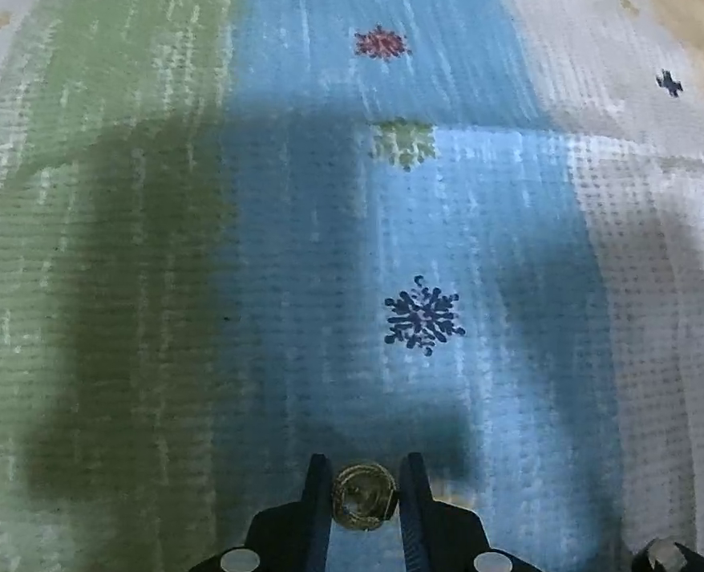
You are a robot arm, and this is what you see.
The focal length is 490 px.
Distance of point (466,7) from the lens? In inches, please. 7.5 inches from the camera.
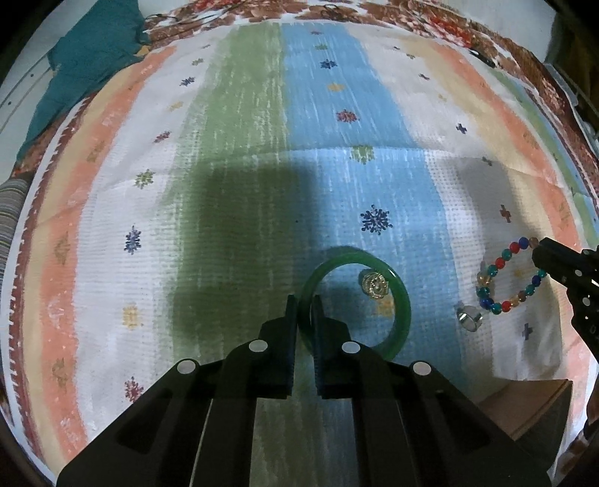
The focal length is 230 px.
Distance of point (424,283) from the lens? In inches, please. 5.6 inches from the camera.
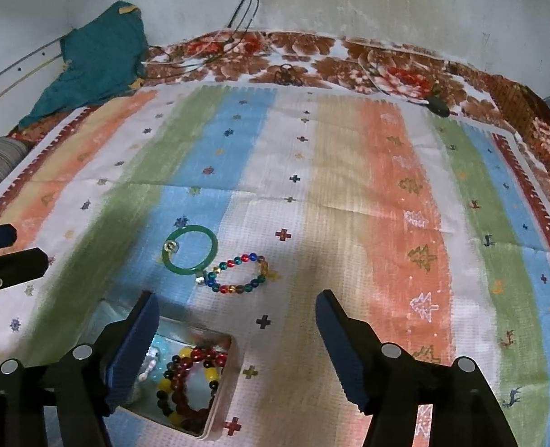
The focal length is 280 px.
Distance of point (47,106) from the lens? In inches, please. 25.1 inches from the camera.
